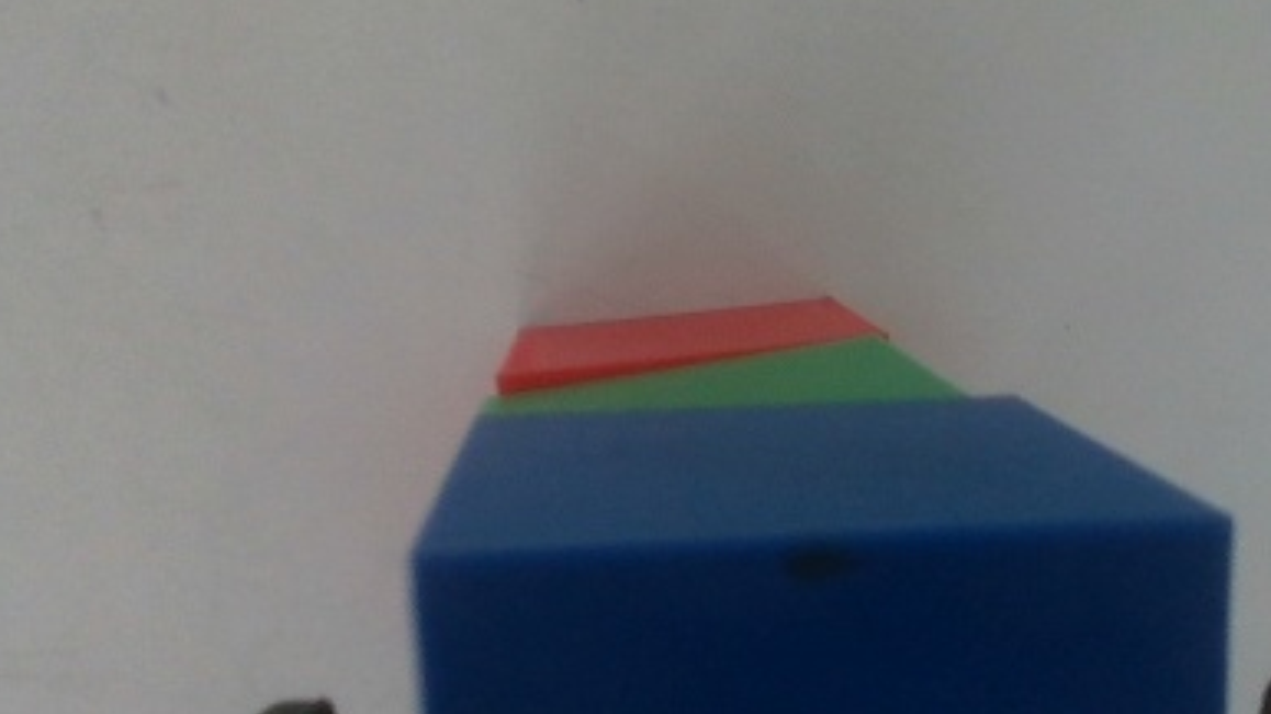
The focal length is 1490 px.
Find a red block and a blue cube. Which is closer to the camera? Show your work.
Red block: at (564, 353), depth: about 21.9 cm
Blue cube: at (821, 633), depth: about 11.9 cm
Comparison: 11.9 < 21.9
Closer to the camera: blue cube
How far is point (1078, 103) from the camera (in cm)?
23.1
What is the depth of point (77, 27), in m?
0.21
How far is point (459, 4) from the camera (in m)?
0.22
